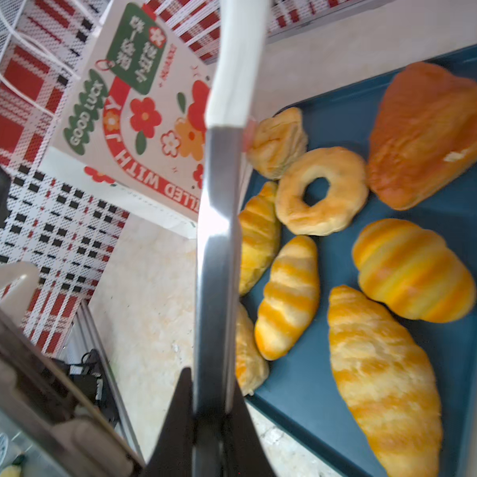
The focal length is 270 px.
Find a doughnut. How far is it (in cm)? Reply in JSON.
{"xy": [337, 164], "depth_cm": 29.1}
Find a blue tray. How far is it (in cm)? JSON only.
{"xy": [297, 398], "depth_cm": 27.6}
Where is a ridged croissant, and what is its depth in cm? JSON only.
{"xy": [414, 275], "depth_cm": 19.9}
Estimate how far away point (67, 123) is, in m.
0.29
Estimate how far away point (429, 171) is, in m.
0.23
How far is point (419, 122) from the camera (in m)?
0.23
